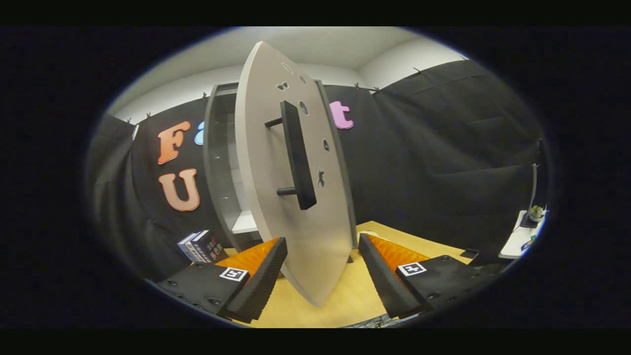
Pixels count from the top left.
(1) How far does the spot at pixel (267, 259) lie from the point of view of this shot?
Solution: 4.1 inches
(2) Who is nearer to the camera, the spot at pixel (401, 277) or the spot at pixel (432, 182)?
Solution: The spot at pixel (401, 277)
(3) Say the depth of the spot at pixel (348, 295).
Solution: 14.9 inches
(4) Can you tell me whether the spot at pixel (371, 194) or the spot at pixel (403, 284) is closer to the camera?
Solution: The spot at pixel (403, 284)
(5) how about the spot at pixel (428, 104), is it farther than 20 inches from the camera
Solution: Yes
